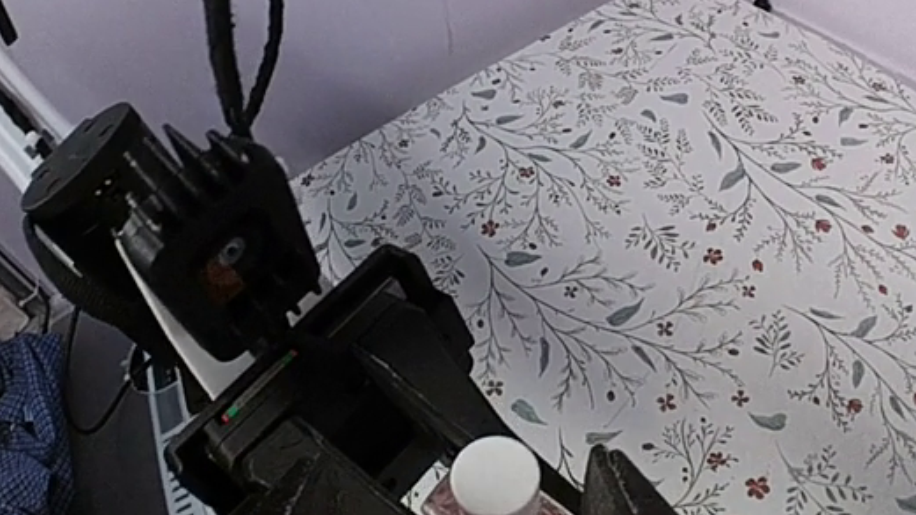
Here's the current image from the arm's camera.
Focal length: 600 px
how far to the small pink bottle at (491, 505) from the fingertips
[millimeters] 7 mm.
